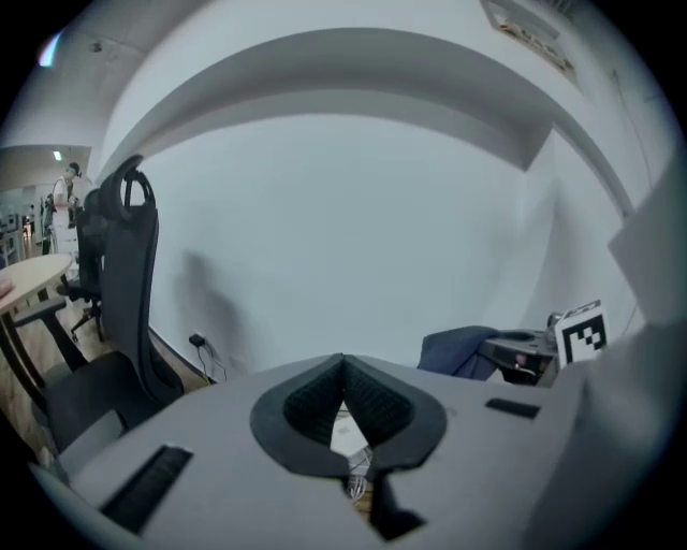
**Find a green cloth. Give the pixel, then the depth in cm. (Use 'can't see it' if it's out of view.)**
can't see it

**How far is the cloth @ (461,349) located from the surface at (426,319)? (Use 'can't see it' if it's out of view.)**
About 24.5 cm.

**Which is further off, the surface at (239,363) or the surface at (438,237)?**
The surface at (239,363).

